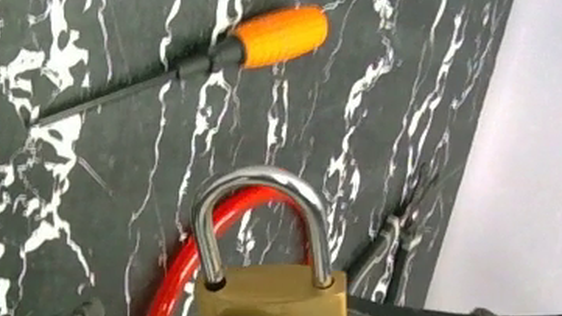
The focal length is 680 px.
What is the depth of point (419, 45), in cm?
54.4
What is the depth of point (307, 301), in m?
0.159
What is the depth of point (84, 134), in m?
0.323
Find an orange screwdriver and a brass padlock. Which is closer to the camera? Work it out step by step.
Orange screwdriver: at (279, 35), depth ≈ 37.3 cm
Brass padlock: at (279, 296), depth ≈ 16.0 cm
Compare the depths: 16.0 < 37.3
Closer to the camera: brass padlock
